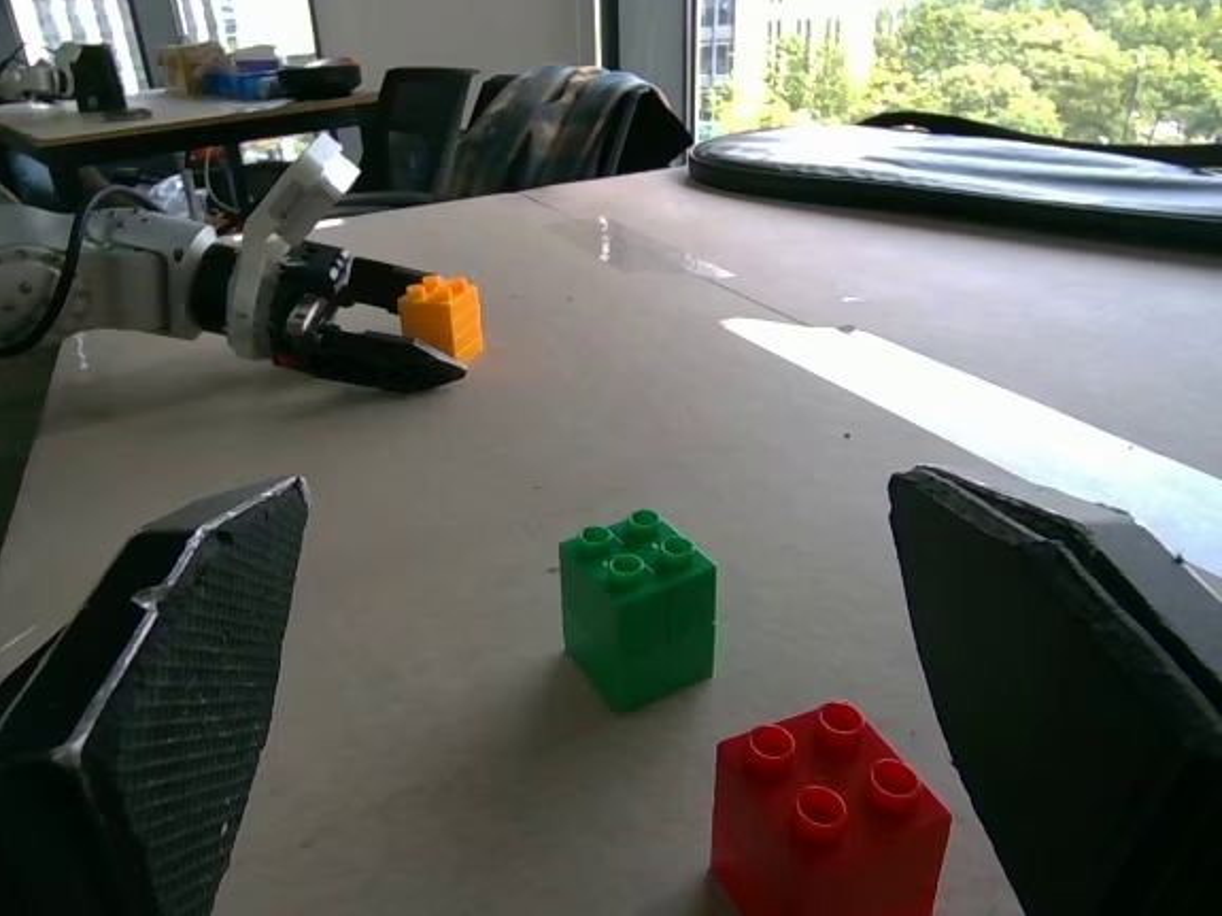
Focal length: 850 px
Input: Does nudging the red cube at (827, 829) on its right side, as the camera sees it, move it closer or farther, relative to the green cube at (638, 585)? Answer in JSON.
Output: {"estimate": "closer"}
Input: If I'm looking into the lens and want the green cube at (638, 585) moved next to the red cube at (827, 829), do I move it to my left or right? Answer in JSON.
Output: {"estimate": "left"}
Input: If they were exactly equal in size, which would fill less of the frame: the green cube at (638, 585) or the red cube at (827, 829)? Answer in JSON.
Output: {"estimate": "the green cube"}
